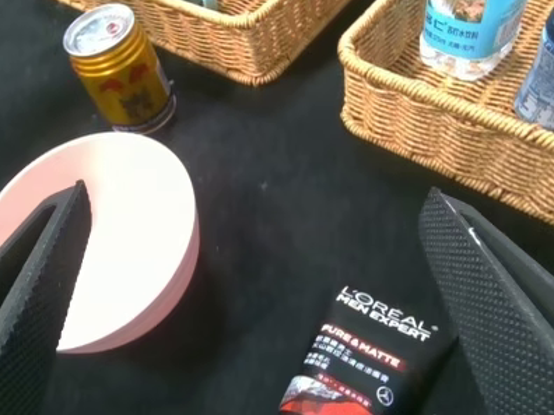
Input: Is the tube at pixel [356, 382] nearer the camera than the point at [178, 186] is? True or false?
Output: true
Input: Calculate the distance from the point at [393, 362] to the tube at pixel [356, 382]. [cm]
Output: approx. 2.7cm
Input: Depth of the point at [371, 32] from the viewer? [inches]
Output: approx. 13.3in
